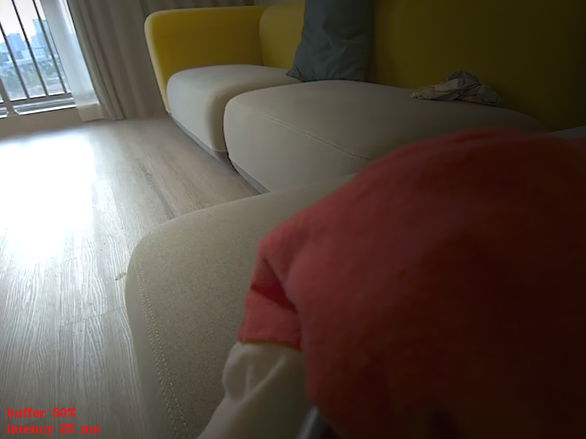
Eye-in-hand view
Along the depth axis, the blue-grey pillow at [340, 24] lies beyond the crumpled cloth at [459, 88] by 0.6 metres.
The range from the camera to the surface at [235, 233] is 0.5 metres.
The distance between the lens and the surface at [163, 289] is 0.5 metres.
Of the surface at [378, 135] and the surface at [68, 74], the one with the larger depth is the surface at [68, 74].
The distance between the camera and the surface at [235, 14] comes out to 2.7 metres.
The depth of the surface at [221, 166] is 2.0 metres.
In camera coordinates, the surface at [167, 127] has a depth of 2.9 metres.
